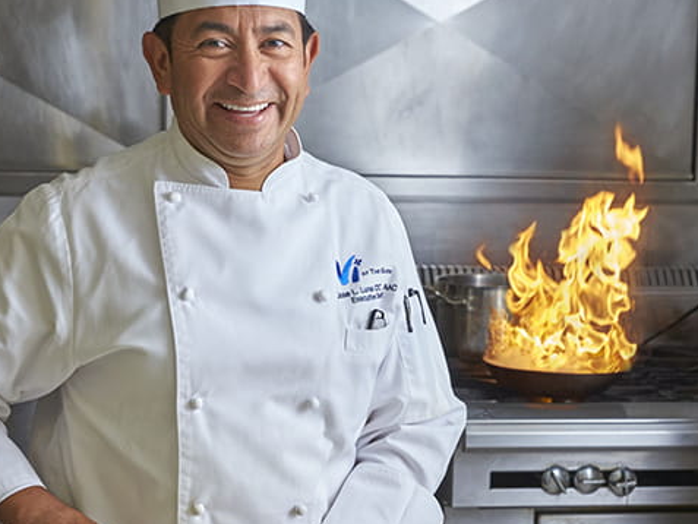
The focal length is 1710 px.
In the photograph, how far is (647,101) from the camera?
3.46m

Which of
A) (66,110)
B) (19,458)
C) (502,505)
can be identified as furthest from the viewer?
(66,110)

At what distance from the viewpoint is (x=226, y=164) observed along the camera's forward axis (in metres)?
2.10

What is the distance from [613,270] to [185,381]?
1.52 m

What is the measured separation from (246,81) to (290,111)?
74 mm

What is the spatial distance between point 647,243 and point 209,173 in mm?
1600

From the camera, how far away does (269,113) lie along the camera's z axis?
206 cm

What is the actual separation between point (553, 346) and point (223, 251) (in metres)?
1.17

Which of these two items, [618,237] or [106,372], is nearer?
[106,372]

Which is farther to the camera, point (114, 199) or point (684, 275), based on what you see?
point (684, 275)

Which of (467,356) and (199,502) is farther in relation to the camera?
(467,356)

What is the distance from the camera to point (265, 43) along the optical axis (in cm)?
206

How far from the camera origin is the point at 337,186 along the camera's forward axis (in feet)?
7.15

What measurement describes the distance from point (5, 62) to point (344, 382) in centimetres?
151

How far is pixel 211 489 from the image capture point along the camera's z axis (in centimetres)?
203

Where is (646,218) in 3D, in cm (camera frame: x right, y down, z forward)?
(61, -9, 349)

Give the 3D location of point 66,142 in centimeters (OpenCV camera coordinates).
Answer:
(-55, -23, 335)

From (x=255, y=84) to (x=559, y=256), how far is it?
1.56 meters

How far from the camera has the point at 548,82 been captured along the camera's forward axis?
3438mm

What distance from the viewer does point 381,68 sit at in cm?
341

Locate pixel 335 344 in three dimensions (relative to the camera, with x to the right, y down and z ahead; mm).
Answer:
(-16, 100, 2073)

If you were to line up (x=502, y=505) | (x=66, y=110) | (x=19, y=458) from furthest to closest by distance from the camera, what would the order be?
(x=66, y=110)
(x=502, y=505)
(x=19, y=458)

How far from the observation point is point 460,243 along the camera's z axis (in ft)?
11.3
